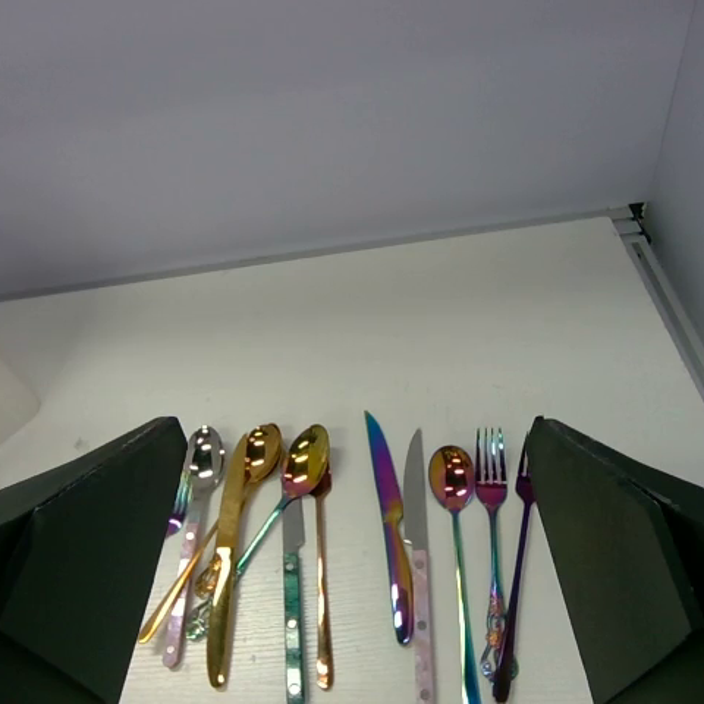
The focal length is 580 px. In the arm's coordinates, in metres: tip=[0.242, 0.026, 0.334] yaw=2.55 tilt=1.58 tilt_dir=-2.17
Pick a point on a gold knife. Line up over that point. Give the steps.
Gold knife: at (231, 506)
Where the gripper would land: (437, 698)
Offset right in the image ≈ -0.167 m
Offset up in the image ≈ 0.153 m
Image right, in the arm's axes = (cos(yaw), sin(yaw)) = (cos(2.55), sin(2.55)) = (-0.830, 0.558)
Image up, in the arm's axes = (-sin(yaw), cos(yaw)) = (-0.558, -0.830)
Move = offset right × image right + offset up × image up = -0.167 × (-0.830, 0.558) + 0.153 × (-0.558, -0.830) = (0.053, -0.220) m
New position = tip + move = (0.242, 0.026) + (0.053, -0.220) = (0.295, -0.194) m
Distance to move = √(0.053² + (-0.220)²) = 0.226 m
Lined up already (within 0.02 m)? 0.226 ≥ 0.02, so no
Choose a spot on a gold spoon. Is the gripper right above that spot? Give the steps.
Gold spoon: at (260, 448)
Where the gripper would land: (437, 698)
Offset right in the image ≈ -0.142 m
Offset up in the image ≈ 0.204 m
Image right, in the arm's axes = (cos(yaw), sin(yaw)) = (cos(2.55), sin(2.55)) = (-0.830, 0.558)
Image up, in the arm's axes = (-sin(yaw), cos(yaw)) = (-0.558, -0.830)
Move = offset right × image right + offset up × image up = -0.142 × (-0.830, 0.558) + 0.204 × (-0.558, -0.830) = (0.004, -0.249) m
New position = tip + move = (0.242, 0.026) + (0.004, -0.249) = (0.246, -0.223) m
Distance to move = √(0.004² + (-0.249)²) = 0.249 m
Lined up (within 0.02 m)? 0.249 ≥ 0.02, so no
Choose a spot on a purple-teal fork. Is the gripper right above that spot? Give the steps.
Purple-teal fork: at (492, 453)
Where the gripper would land: (437, 698)
Offset right in the image ≈ 0.065 m
Offset up in the image ≈ 0.186 m
Image right, in the arm's axes = (cos(yaw), sin(yaw)) = (cos(2.55), sin(2.55)) = (-0.830, 0.558)
Image up, in the arm's axes = (-sin(yaw), cos(yaw)) = (-0.558, -0.830)
Move = offset right × image right + offset up × image up = 0.065 × (-0.830, 0.558) + 0.186 × (-0.558, -0.830) = (-0.158, -0.118) m
New position = tip + move = (0.242, 0.026) + (-0.158, -0.118) = (0.084, -0.092) m
Distance to move = √((-0.158)² + (-0.118)²) = 0.197 m
Lined up (within 0.02 m)? 0.197 ≥ 0.02, so no
